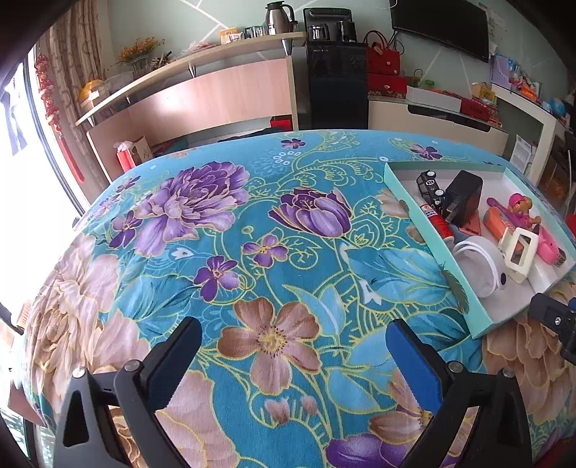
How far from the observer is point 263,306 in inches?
6.70

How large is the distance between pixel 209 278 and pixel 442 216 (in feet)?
0.792

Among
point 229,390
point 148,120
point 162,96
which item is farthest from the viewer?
point 148,120

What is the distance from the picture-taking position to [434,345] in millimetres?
129

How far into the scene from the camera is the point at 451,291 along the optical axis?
0.158 metres

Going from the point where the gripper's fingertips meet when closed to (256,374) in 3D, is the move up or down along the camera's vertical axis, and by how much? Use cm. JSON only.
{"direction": "down", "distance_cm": 4.8}

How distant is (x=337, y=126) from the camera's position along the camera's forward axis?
3.689 feet

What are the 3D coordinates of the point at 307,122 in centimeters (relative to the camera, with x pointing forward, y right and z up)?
(134.8, 10.5, 91.7)

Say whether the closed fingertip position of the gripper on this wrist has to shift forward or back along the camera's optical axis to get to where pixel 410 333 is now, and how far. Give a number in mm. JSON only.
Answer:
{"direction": "back", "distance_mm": 44}

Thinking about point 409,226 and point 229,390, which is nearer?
point 229,390

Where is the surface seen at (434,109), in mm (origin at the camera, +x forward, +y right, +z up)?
(972, 915, 930)

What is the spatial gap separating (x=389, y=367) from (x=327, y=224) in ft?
0.499

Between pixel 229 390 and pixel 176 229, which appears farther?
pixel 176 229

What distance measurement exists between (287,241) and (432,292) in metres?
0.143

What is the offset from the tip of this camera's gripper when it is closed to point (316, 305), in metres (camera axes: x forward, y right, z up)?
(0.037, 0.019, -0.005)

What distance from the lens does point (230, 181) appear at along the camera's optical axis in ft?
0.994

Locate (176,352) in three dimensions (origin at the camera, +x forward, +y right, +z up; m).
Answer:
(0.080, -0.050, -0.043)

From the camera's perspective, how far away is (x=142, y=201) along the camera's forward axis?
0.983 feet

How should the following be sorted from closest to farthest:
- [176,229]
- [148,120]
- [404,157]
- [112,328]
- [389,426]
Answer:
[389,426], [112,328], [176,229], [404,157], [148,120]

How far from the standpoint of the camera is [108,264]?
21.9cm

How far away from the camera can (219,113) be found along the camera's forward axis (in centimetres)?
118.8

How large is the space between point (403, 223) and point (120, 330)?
0.315 meters

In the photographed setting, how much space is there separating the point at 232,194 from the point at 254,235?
0.093 meters

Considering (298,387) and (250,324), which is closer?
(298,387)

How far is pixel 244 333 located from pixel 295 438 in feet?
0.280

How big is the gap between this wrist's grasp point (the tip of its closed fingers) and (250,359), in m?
0.051

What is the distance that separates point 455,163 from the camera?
0.822 ft
